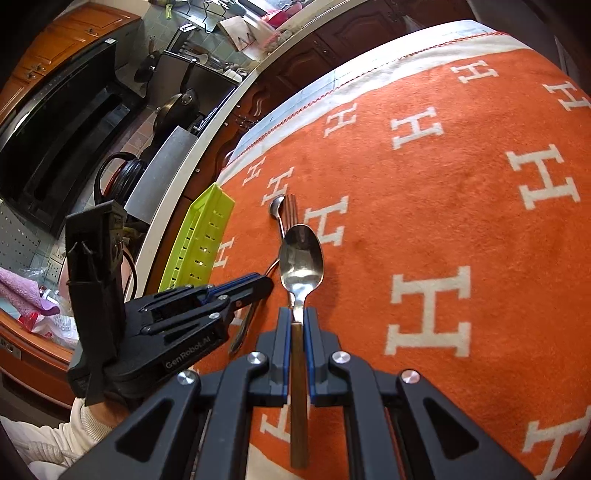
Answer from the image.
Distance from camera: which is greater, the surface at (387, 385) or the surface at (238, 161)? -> surface at (238, 161)
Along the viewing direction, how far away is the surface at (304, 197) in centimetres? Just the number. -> 21.6
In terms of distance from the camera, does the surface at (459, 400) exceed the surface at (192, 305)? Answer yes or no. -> no
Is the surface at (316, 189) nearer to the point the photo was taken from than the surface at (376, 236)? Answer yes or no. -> no
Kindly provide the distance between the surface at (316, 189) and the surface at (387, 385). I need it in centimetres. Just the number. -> 17.9
